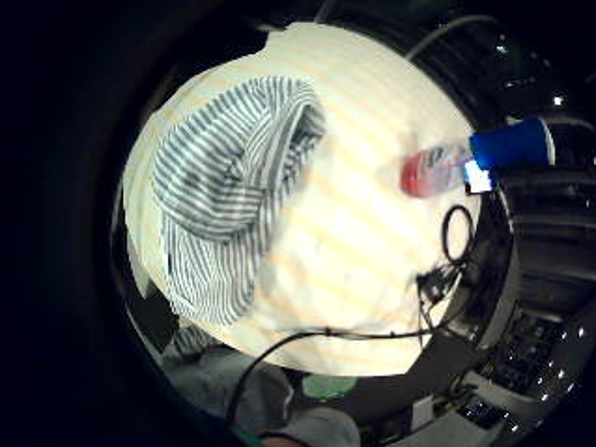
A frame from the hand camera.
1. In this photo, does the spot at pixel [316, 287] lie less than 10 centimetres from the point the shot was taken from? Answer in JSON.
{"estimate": false}
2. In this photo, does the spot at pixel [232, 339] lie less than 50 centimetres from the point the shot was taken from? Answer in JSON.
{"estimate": true}
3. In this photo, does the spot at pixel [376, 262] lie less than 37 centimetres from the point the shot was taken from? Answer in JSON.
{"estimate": true}
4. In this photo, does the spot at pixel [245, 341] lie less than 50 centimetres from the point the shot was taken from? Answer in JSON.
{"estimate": true}
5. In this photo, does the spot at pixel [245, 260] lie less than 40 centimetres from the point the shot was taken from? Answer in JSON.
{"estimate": true}
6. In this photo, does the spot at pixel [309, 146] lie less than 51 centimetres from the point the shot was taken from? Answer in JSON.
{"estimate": true}
